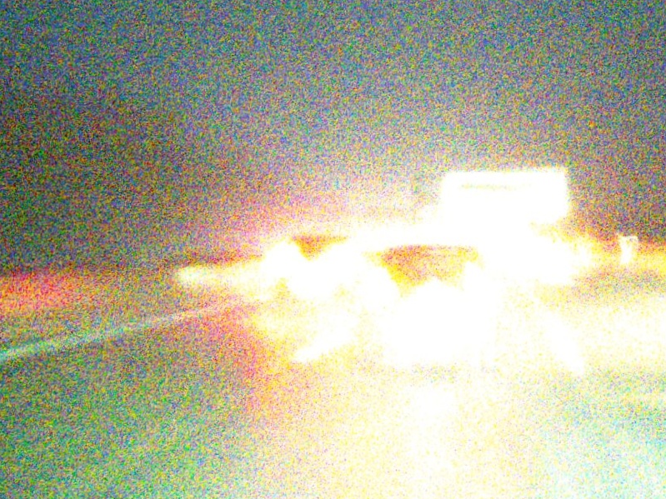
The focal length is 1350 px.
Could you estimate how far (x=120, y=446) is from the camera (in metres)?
10.5

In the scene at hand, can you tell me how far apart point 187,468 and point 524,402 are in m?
4.83

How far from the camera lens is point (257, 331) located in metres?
27.6

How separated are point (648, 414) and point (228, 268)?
53.3 feet

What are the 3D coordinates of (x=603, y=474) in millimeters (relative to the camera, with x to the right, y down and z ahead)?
(1846, 1476, 9114)

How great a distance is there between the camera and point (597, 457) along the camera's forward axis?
32.3 ft

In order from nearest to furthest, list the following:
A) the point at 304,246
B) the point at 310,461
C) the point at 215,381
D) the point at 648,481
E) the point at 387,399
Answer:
the point at 648,481 < the point at 310,461 < the point at 387,399 < the point at 215,381 < the point at 304,246

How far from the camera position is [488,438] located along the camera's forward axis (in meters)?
10.4

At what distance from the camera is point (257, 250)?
27433 mm

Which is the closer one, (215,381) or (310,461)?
(310,461)

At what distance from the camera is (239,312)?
1080 inches

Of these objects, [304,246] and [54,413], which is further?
[304,246]

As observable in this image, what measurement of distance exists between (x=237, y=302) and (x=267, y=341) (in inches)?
37.9

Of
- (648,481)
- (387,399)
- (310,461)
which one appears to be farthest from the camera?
(387,399)

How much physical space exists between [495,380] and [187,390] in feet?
10.5

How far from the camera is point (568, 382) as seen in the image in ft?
47.3

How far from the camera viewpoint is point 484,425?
37.2ft

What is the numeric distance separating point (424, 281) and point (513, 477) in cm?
543

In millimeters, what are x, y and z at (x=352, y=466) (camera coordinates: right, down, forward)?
(141, 1456, 9533)

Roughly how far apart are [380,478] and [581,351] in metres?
10.8

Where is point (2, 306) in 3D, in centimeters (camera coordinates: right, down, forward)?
(-519, 85, 2224)

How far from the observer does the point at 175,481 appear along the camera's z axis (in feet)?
29.3

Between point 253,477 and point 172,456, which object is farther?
point 172,456
